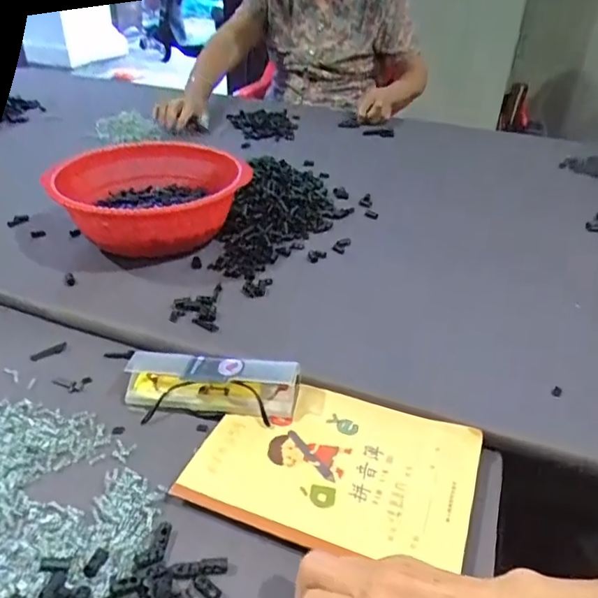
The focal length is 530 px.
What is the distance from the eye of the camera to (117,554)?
0.36 metres

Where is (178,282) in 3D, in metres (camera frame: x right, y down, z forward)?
(-0.140, -0.019, 0.619)

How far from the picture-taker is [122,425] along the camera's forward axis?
462 millimetres

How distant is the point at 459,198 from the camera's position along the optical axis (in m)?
1.16

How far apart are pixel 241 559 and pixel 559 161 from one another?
93.6cm

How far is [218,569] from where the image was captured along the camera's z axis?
358 millimetres

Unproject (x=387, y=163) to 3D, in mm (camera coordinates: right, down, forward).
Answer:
(189, -289, 1136)

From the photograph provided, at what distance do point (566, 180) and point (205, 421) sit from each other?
823 mm

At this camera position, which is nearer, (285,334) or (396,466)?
(396,466)

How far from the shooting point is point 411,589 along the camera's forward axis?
0.29m

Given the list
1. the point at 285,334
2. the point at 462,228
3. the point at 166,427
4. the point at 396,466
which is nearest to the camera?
the point at 396,466

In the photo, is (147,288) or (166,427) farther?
(147,288)

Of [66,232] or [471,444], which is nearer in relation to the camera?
[471,444]

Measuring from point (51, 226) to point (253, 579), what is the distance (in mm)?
577

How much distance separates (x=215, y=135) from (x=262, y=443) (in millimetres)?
833

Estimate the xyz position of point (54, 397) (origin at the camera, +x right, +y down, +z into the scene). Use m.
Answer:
(-0.227, 0.091, 0.494)

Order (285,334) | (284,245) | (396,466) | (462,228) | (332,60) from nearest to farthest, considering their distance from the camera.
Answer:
(396,466)
(284,245)
(285,334)
(462,228)
(332,60)

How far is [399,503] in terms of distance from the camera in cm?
39.0

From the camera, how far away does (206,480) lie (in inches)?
15.91

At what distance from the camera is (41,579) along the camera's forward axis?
334 millimetres

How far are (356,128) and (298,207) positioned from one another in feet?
1.54

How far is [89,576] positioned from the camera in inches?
13.43

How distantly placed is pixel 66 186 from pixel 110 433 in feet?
1.45
